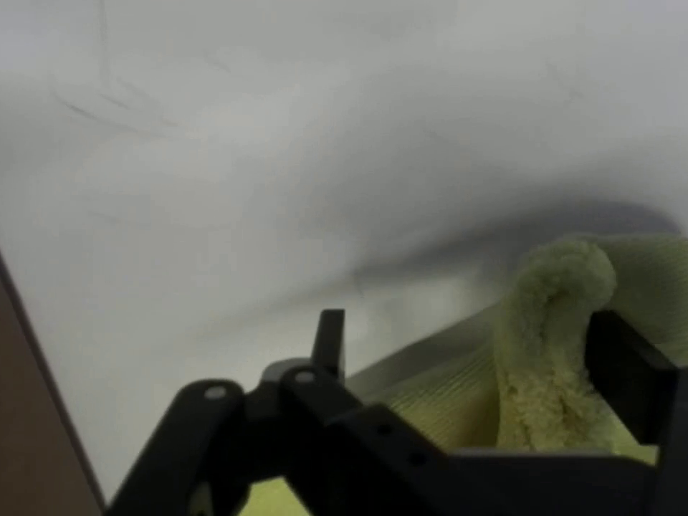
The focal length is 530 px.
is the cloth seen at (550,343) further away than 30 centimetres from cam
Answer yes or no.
no
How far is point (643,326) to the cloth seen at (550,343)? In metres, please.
0.031 metres
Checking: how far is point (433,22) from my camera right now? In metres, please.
0.177 metres
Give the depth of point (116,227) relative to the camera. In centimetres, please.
21.5 centimetres
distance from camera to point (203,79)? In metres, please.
0.196 metres
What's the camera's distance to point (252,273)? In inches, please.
8.2 inches
